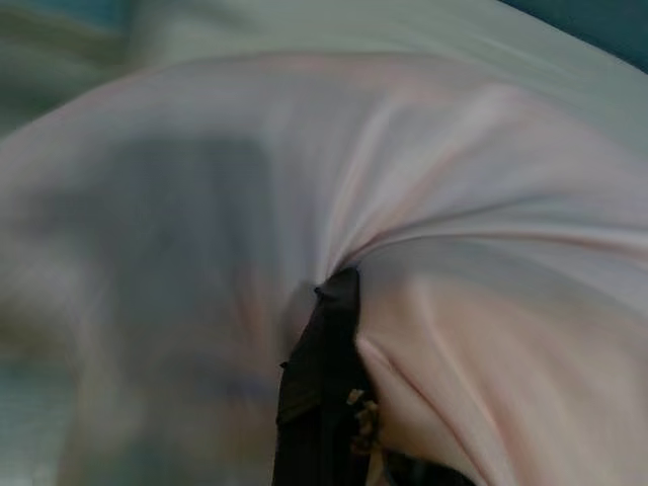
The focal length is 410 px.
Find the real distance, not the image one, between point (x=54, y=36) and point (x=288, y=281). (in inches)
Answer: About 43.1 in
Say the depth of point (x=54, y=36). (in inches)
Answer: About 36.1 in
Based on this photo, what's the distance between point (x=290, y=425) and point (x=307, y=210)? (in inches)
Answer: About 2.2 in
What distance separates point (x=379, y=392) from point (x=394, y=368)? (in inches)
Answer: About 0.2 in
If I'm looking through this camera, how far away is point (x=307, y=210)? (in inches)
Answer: About 4.3 in
